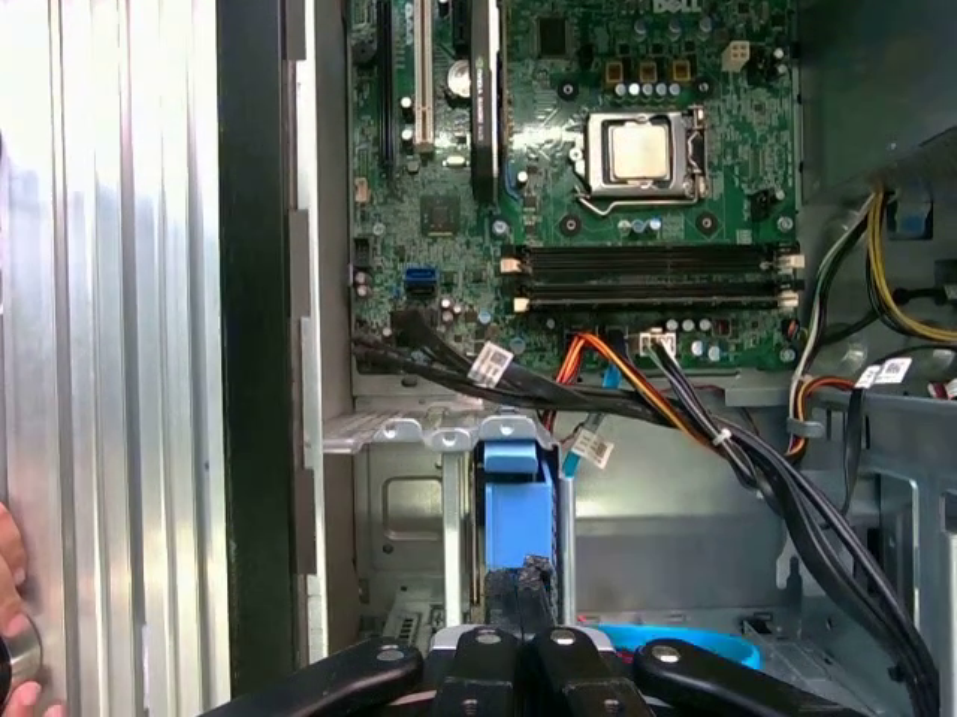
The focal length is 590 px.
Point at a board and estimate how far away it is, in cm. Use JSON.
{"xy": [416, 212], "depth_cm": 32.4}
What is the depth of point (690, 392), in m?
0.276
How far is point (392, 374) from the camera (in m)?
0.332
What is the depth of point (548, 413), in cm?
27.4
